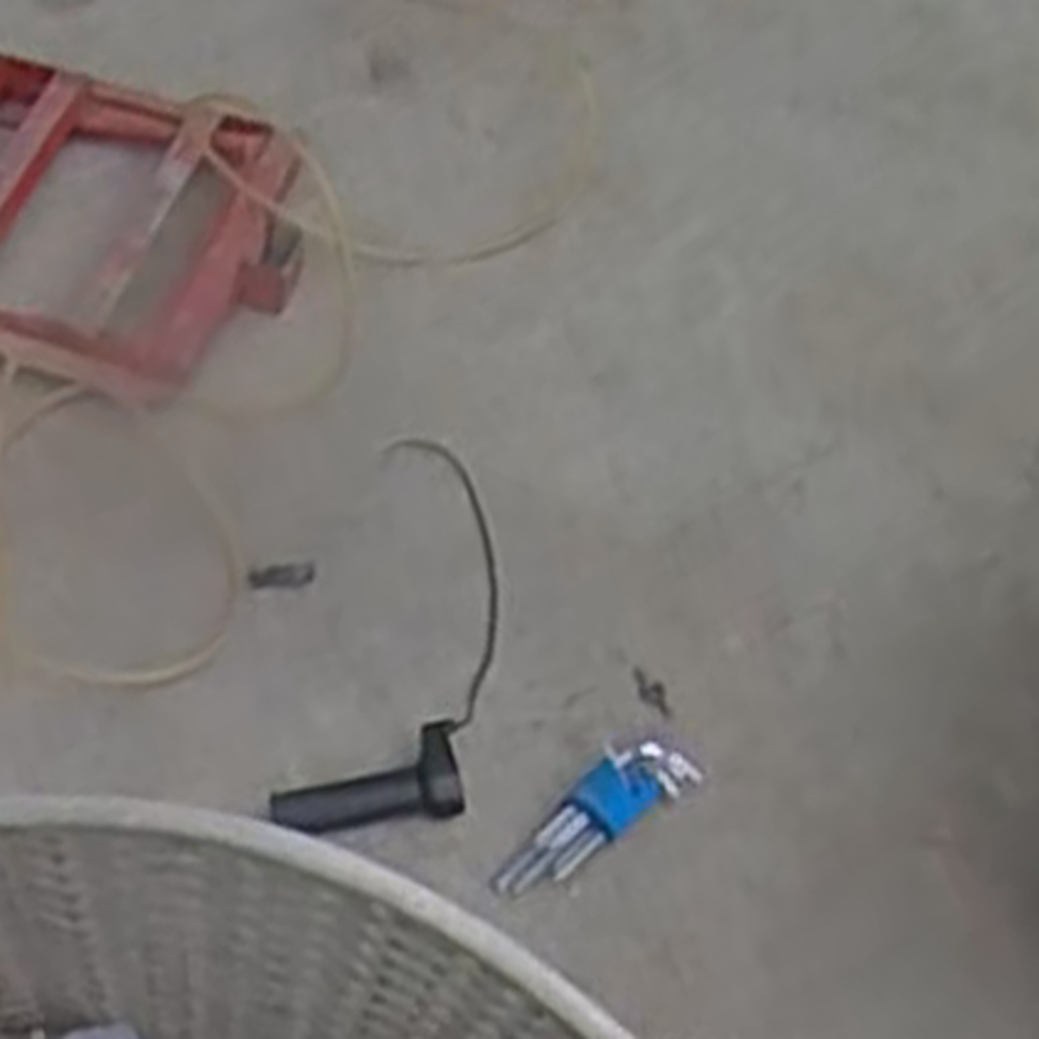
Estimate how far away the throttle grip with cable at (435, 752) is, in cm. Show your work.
Edge pixels: (448, 445), (315, 834)
Real size ≈ 31.6 cm
Apparent size = √((448 − 315)² + (834 − 445)²) = 411 px
Focal length ≈ 1910 px
Distance = focal length × real size / apparent size = 1910 × 31.6 / 411 = 146.9 cm
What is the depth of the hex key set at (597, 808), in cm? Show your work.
Edge pixels: (491, 886), (679, 751)
Real size ≈ 16.6 cm
Apparent size = √((679 − 491)² + (886 − 751)²) = 231 px
Distance = focal length × real size / apparent size = 1910 × 16.6 / 231 = 137.3 cm
